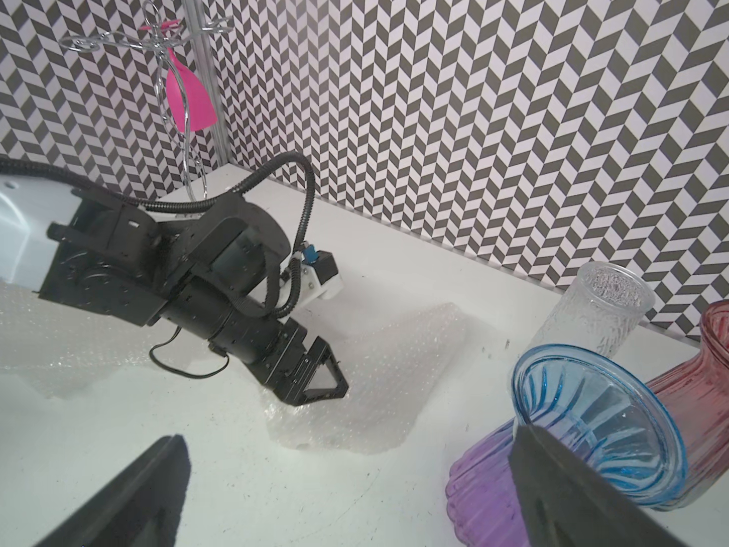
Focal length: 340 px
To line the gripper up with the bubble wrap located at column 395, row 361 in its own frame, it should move 0.106 m right and 0.254 m down.
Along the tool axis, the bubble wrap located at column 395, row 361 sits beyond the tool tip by 0.305 m.
